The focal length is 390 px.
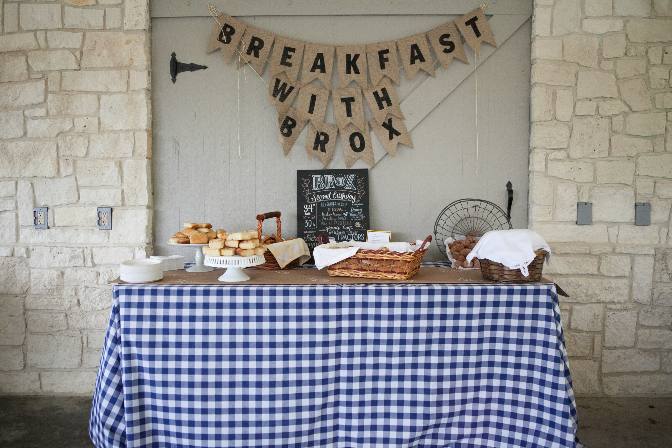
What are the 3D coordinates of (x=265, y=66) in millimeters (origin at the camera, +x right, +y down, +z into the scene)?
(-450, -1005, 2506)

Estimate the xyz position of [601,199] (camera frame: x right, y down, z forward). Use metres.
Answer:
(1.64, -0.15, 2.42)

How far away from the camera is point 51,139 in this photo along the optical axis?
2.45 m

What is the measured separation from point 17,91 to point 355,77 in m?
2.09

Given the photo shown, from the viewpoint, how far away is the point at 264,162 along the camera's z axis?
254cm

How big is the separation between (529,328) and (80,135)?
2736 mm

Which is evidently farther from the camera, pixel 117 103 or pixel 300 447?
pixel 117 103

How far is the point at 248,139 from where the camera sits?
2529mm

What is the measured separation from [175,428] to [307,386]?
58cm

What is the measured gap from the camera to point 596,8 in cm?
237

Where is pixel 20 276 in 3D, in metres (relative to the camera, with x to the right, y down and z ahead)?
(-1.99, 0.33, 2.47)

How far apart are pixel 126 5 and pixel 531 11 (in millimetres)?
2507

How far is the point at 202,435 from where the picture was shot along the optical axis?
1.66 meters

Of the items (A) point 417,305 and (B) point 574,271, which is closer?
(A) point 417,305

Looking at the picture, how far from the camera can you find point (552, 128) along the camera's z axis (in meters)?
2.42

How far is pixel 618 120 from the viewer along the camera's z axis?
2.40m

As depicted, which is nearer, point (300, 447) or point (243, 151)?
point (300, 447)

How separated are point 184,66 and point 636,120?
9.28 ft

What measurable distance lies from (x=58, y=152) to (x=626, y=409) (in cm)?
379

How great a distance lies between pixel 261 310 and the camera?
1.67m

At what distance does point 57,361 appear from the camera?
2.48 m
